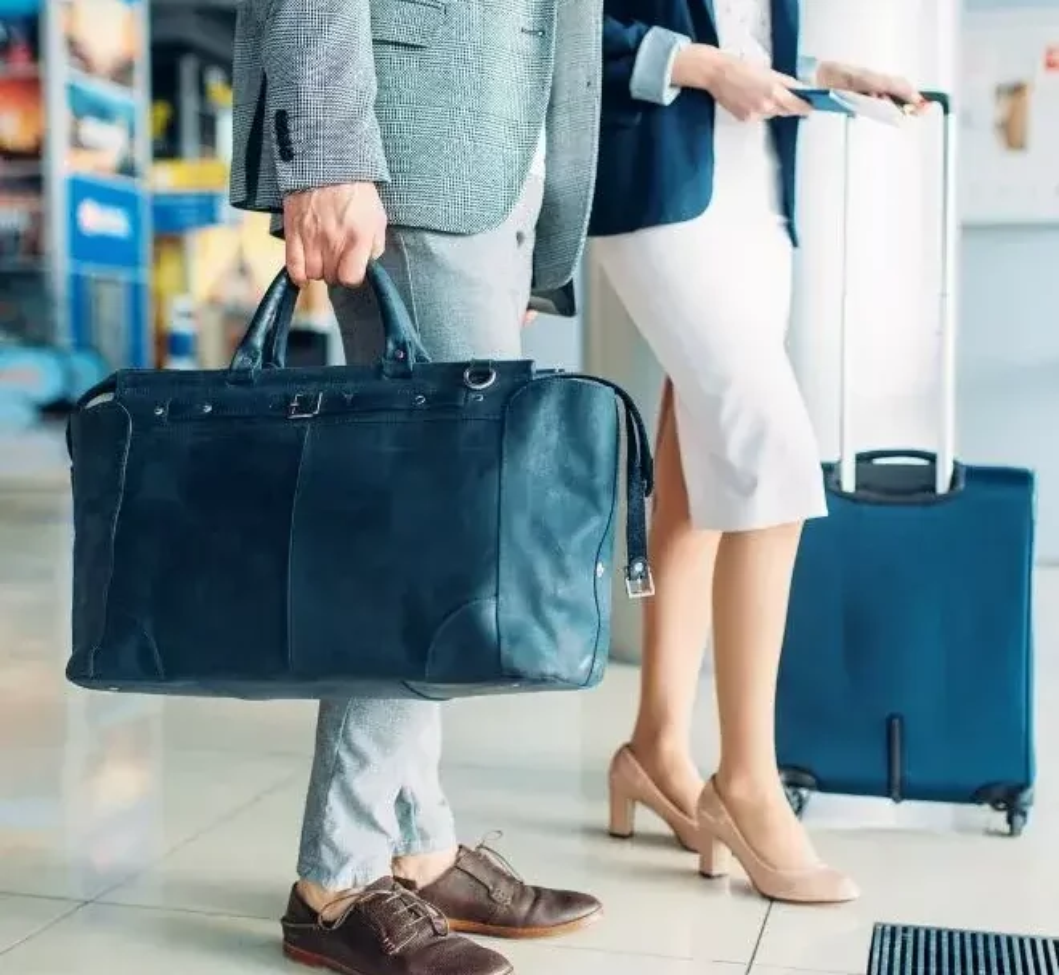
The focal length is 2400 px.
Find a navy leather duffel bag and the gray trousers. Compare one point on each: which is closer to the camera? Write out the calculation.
Navy leather duffel bag: pixel (352, 521), depth ~ 235.2 cm
Gray trousers: pixel (376, 733), depth ~ 258.9 cm
Compare the depths: 235.2 < 258.9
Closer to the camera: navy leather duffel bag
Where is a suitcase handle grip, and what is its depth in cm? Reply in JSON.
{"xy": [944, 316], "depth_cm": 327.3}
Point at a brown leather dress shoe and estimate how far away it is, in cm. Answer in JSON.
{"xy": [504, 900], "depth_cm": 272.4}
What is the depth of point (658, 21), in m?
2.876
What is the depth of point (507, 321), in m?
2.573
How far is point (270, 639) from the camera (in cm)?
235.7
